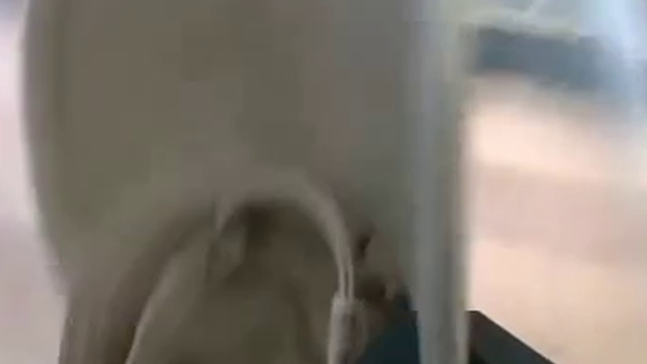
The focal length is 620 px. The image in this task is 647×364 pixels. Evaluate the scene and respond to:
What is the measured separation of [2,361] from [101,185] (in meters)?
0.147

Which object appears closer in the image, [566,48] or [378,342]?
[378,342]

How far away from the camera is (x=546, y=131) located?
31.6 cm

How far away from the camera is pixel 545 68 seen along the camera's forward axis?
33.2 centimetres

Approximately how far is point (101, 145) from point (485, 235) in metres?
0.192

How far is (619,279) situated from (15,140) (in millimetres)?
289

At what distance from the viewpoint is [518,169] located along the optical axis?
12.05 inches

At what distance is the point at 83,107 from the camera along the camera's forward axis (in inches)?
5.85

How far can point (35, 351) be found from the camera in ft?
0.850

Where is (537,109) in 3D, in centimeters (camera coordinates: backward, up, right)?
(-32.2, 3.8, 11.3)

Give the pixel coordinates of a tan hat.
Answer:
(441, 226)

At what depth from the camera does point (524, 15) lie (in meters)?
0.344

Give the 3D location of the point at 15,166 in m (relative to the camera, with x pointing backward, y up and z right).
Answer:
(-0.296, 0.006, -0.136)

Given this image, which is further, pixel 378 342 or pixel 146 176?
pixel 146 176

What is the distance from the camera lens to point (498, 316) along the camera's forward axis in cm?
27.2

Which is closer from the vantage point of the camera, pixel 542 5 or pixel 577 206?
pixel 577 206

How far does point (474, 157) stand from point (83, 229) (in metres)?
0.204

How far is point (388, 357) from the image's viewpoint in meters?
0.083
